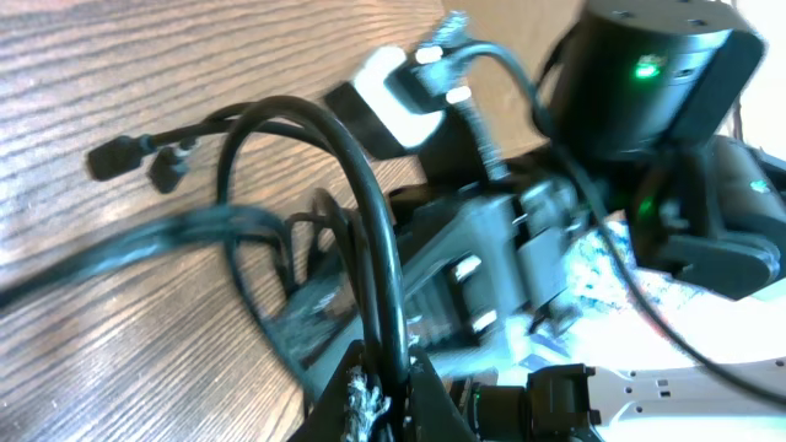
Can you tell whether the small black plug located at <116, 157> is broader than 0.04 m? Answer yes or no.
No.
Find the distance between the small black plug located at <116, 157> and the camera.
Around 0.213 m.
